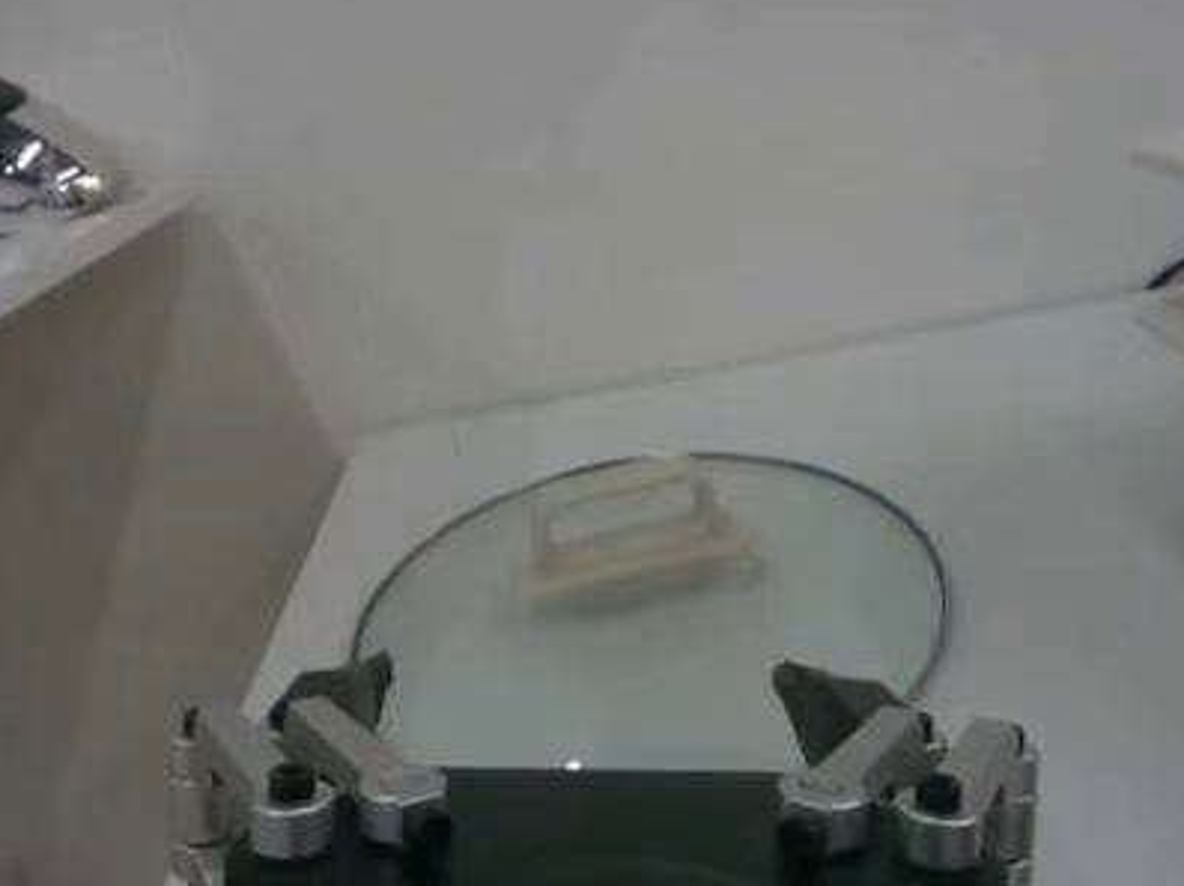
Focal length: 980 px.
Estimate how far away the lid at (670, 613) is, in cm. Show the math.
Real size ≈ 28.0 cm
Opposite edges: (365, 613), (943, 613)
Apparent size = 943 - 365 = 578 px
Depth = focal length * real size / apparent size = 980 * 28.0 / 578 = 47.5 cm
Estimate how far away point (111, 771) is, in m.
0.88
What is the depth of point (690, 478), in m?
0.46
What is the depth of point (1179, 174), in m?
0.30
